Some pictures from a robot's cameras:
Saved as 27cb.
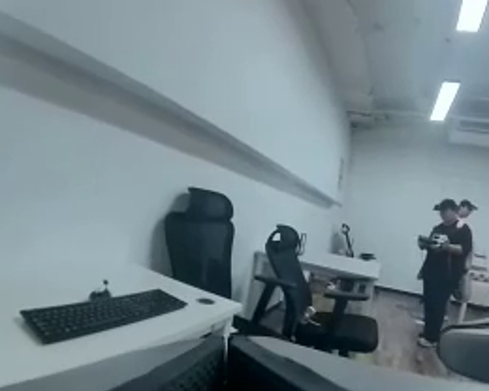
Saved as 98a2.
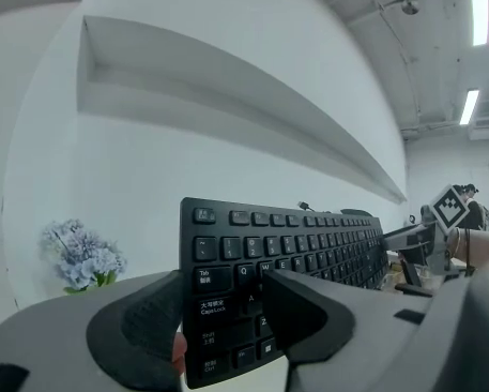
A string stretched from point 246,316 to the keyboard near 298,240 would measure six centimetres.
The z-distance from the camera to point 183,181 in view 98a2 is forty centimetres.
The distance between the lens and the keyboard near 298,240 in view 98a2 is twelve centimetres.
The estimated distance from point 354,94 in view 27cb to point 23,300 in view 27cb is four hundred fifty-three centimetres.
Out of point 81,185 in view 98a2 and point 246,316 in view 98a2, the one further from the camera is point 81,185 in view 98a2.
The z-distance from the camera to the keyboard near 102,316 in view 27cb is fifty-eight centimetres.
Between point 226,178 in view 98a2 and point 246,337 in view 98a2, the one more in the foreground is point 246,337 in view 98a2.
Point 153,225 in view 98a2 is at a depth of thirty-six centimetres.
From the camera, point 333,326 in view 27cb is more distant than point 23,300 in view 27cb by ninety centimetres.
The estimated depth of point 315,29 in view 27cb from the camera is two hundred seventy-four centimetres.
